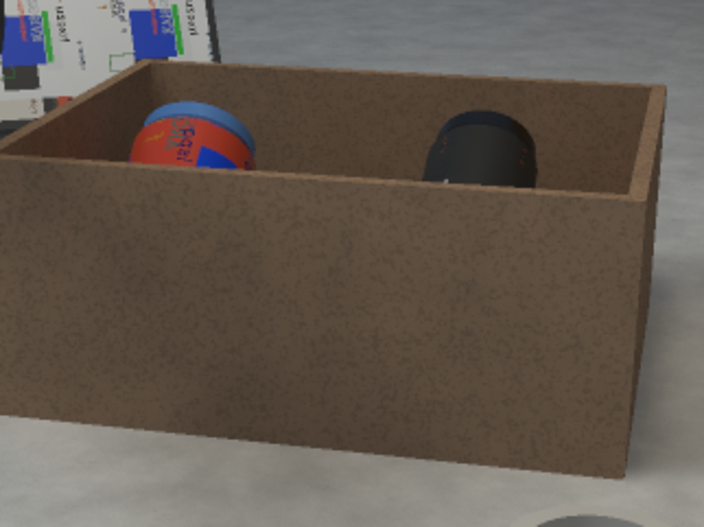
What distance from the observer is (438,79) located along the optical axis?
3.740 ft

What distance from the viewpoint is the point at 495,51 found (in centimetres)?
210.1

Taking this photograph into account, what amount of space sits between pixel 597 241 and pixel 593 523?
15.7cm

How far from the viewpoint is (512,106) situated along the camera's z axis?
3.719 feet

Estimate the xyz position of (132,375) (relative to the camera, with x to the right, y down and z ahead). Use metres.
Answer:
(-0.136, 0.069, 0.944)

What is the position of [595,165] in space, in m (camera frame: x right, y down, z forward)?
(0.179, -0.072, 1.134)

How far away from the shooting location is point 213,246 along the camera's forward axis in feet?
2.966

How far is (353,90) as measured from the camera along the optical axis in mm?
1157

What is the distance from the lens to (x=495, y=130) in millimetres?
966

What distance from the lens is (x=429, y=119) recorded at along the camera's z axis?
3.776 feet

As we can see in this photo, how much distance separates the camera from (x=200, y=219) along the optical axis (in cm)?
90.0

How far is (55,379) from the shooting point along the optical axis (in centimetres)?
95.8

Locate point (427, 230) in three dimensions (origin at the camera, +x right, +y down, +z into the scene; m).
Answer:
(0.043, -0.019, 0.871)

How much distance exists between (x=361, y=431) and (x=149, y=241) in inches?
6.73
